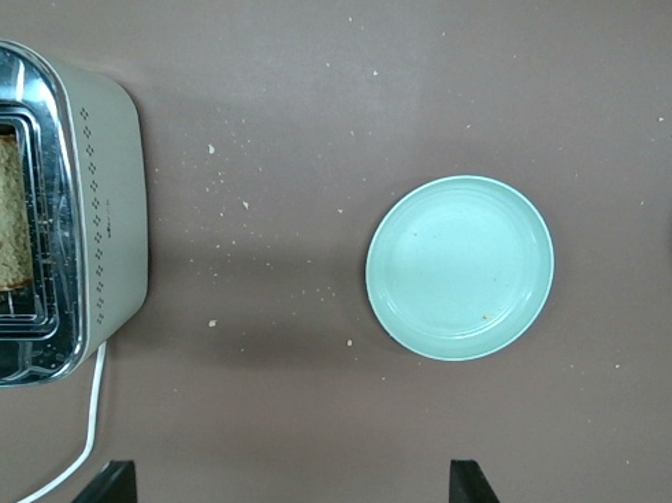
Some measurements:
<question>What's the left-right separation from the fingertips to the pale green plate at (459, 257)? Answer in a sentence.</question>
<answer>The side-to-side move that centers the gripper on the pale green plate is 14.9 centimetres to the right.</answer>
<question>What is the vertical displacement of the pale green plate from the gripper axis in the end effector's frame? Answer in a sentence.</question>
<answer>In end-effector coordinates, the vertical delta from the gripper's pointing axis to the pale green plate is 4.1 centimetres up.</answer>
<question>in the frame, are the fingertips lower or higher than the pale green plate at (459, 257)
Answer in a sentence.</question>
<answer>The fingertips are lower in the frame.</answer>
